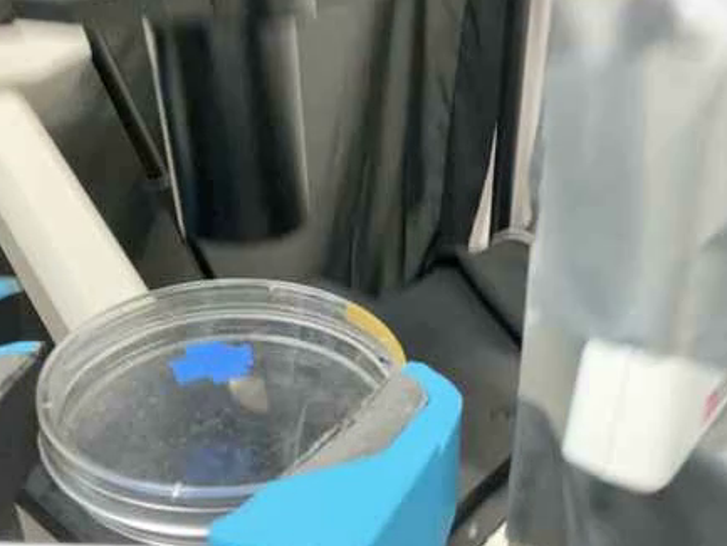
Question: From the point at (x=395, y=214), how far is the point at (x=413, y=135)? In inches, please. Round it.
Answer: 5in

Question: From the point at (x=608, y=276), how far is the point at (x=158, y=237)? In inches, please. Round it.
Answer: 37in

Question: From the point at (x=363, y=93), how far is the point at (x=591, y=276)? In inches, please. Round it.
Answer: 38in

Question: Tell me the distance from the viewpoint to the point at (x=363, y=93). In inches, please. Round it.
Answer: 41in

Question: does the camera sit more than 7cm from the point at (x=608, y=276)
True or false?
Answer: True

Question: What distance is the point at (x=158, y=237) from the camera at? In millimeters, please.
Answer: 1013mm

